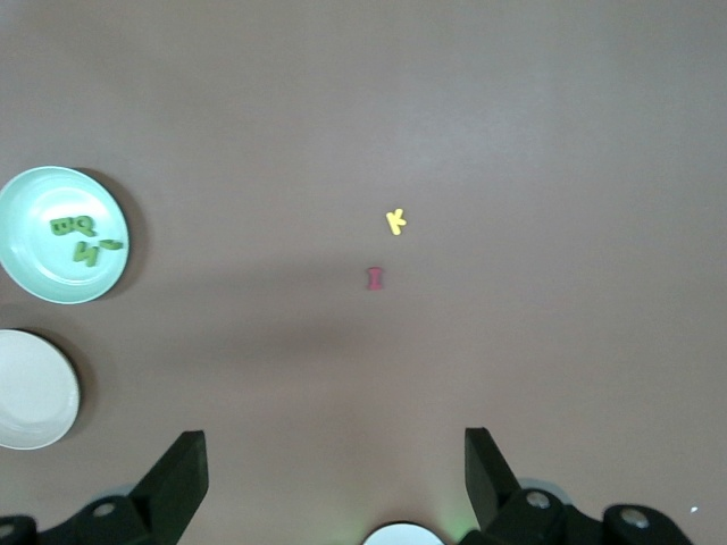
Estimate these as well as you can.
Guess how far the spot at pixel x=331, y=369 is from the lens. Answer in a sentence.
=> Looking through the camera, the spot at pixel x=331, y=369 is about 64.1 centimeters away.
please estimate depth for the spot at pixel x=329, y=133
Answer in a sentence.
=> The distance between the lens and the spot at pixel x=329, y=133 is 57.5 centimeters.
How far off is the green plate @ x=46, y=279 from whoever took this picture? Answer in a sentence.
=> The camera's distance to the green plate @ x=46, y=279 comes out to 61.3 centimeters.
